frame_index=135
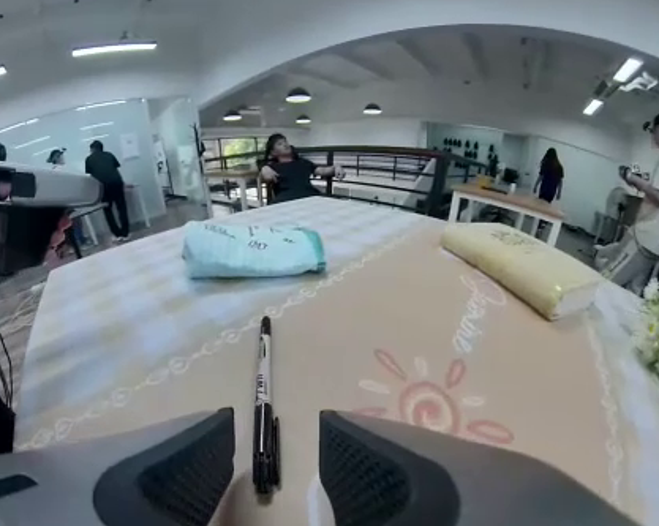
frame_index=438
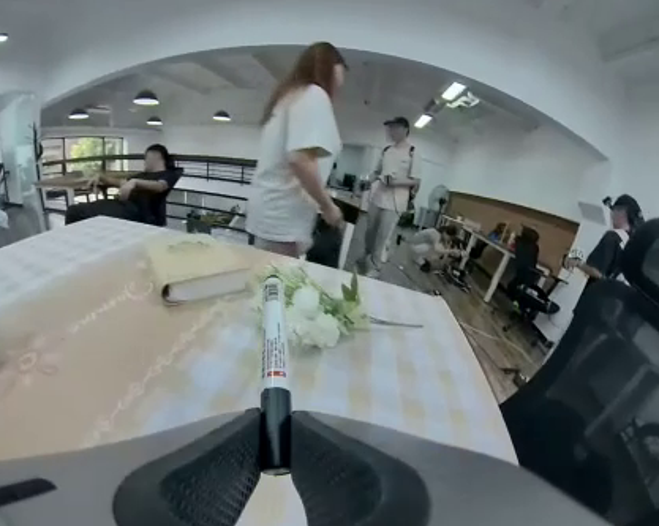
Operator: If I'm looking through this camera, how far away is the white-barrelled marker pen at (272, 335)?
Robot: 12.7 cm
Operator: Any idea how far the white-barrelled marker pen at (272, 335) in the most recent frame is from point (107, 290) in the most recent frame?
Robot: 37.4 cm
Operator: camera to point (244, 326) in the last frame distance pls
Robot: 31.2 cm
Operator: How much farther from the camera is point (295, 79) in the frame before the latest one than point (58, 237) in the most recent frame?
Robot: 438.7 cm
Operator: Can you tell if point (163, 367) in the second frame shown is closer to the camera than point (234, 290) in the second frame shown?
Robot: yes
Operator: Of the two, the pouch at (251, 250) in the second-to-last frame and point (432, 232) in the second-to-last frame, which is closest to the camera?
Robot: the pouch at (251, 250) in the second-to-last frame
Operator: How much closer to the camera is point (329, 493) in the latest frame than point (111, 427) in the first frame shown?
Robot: 2.1 cm
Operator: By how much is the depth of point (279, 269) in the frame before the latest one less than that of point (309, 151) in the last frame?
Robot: 48.9 cm
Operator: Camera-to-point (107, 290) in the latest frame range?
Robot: 29.1 cm
